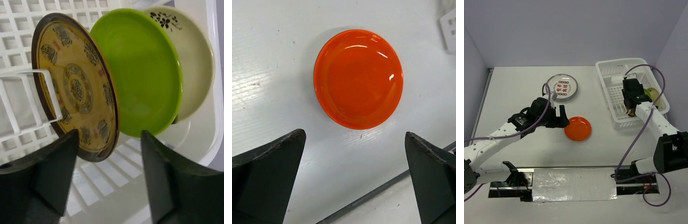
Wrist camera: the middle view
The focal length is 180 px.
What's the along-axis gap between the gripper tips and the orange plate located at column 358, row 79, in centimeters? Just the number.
14.7
